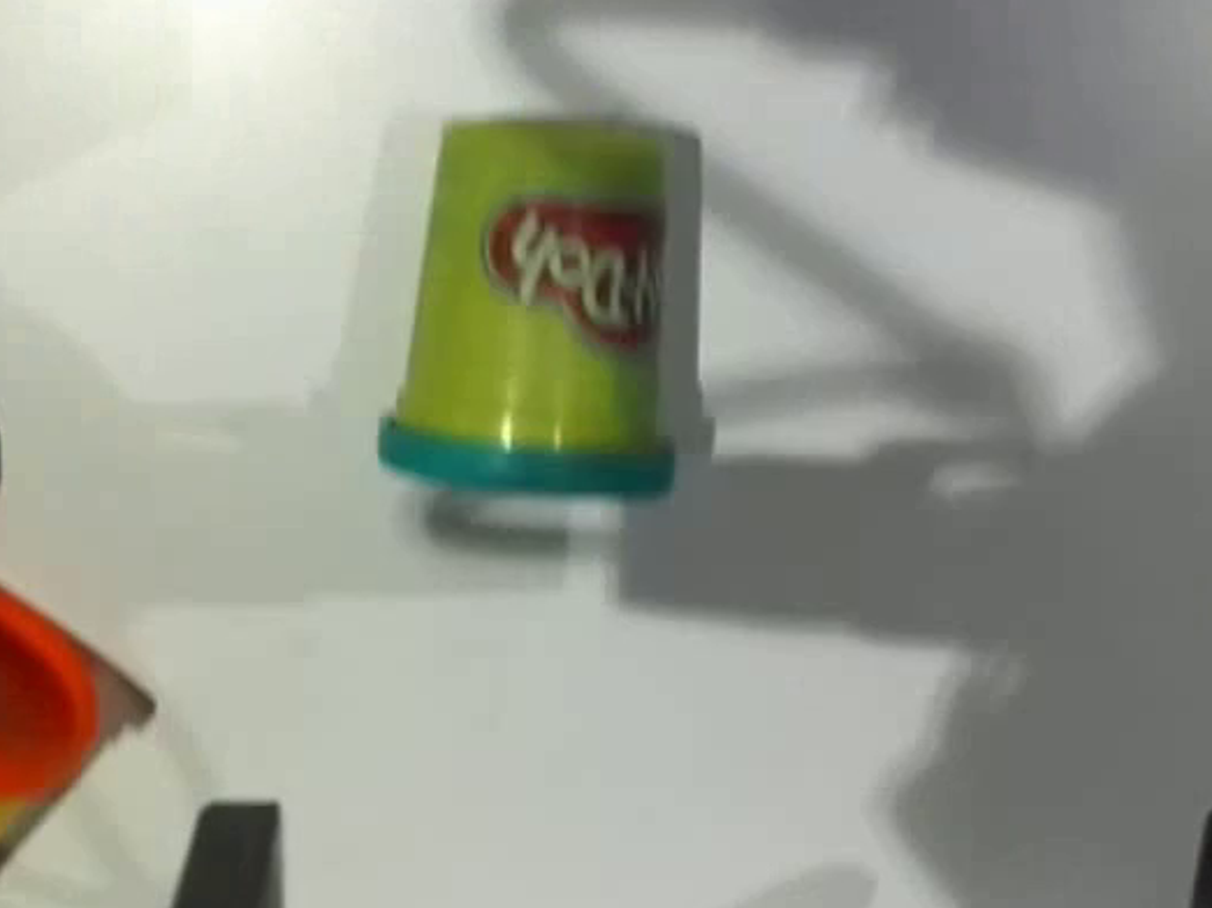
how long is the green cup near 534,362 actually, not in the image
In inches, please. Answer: 2.4 in end to end.
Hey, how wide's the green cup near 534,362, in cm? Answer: It measures about 4.0 cm.
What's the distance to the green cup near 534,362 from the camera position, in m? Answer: The camera is 0.274 m from the green cup near 534,362.
